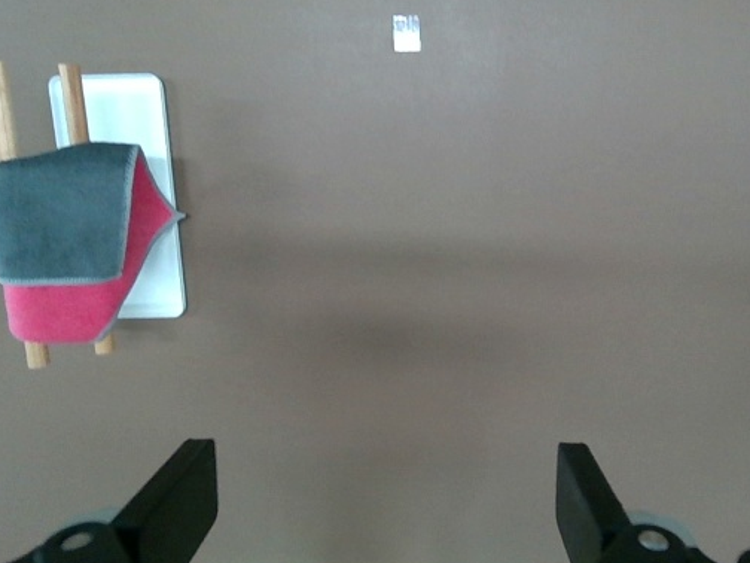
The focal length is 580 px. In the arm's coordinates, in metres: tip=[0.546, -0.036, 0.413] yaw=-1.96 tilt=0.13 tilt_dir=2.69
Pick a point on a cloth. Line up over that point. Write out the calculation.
Cloth: at (72, 245)
Where the gripper would land: (418, 206)
Error right in the image ≈ -0.271 m
Error up in the image ≈ -0.004 m
Image right, in the arm's axes = (cos(yaw), sin(yaw)) = (cos(-1.96), sin(-1.96)) = (-0.379, -0.925)
Image up, in the arm's axes = (-sin(yaw), cos(yaw)) = (0.925, -0.379)
Move = error right * image right + error up * image up = -0.271 * (-0.379, -0.925) + (-0.004) * (0.925, -0.379) = (0.099, 0.252) m
Goal = tip + move = (0.546, -0.036) + (0.099, 0.252) = (0.645, 0.216) m
Distance to move = sqrt(0.099^2 + 0.252^2) = 0.271 m
Lined up already (within 0.02 m)? 0.271 >= 0.02, so no
